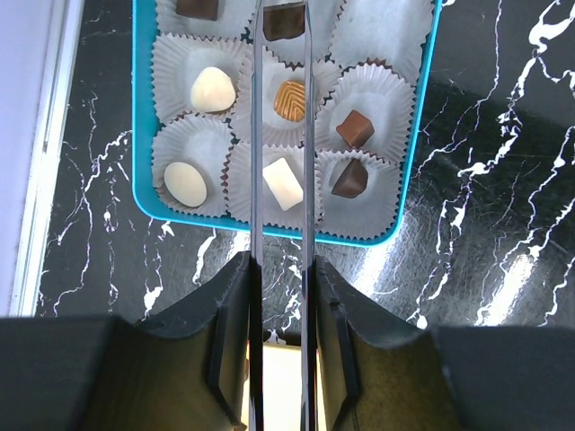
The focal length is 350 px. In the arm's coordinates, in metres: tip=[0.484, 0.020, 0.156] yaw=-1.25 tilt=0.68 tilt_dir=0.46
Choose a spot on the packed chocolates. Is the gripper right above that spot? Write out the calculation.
Packed chocolates: pixel (355, 128)
Going straight down, the gripper lands at: (303, 214)
Error right in the image ≈ 0.034 m
Error up in the image ≈ 0.061 m
Image right, in the arm's axes = (cos(yaw), sin(yaw)) = (cos(-1.25), sin(-1.25)) = (0.315, -0.949)
Image up, in the arm's axes = (-sin(yaw), cos(yaw)) = (0.949, 0.315)
Move = error right × image right + error up × image up = 0.034 × (0.315, -0.949) + 0.061 × (0.949, 0.315) = (0.069, -0.013) m
New position = tip + move = (0.484, 0.020) + (0.069, -0.013) = (0.553, 0.007) m
Distance to move = √(0.069² + (-0.013)²) = 0.070 m
Lined up (within 0.02 m)? 0.070 ≥ 0.02, so no
